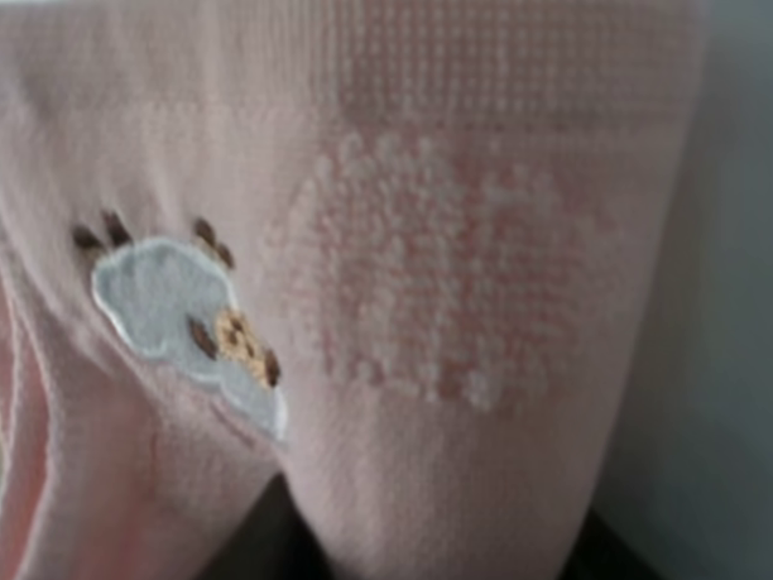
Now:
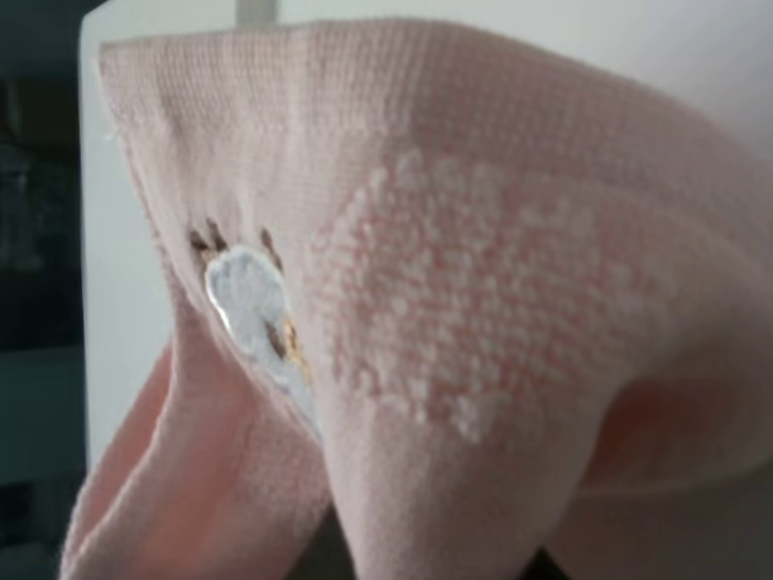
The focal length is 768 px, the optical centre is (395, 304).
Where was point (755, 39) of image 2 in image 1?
out of view
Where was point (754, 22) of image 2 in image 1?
out of view
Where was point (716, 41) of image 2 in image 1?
out of view
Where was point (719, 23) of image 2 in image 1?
out of view
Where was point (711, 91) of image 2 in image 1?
out of view
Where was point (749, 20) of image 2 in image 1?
out of view
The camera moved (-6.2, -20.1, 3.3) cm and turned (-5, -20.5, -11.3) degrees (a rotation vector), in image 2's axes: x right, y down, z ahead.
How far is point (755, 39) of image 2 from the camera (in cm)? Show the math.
Same point in image 1: out of view, so can't triangulate
Estimated depth ~ 12.0 cm
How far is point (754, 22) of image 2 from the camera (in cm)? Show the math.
Same point in image 1: out of view, so can't triangulate
Estimated depth ~ 12.0 cm
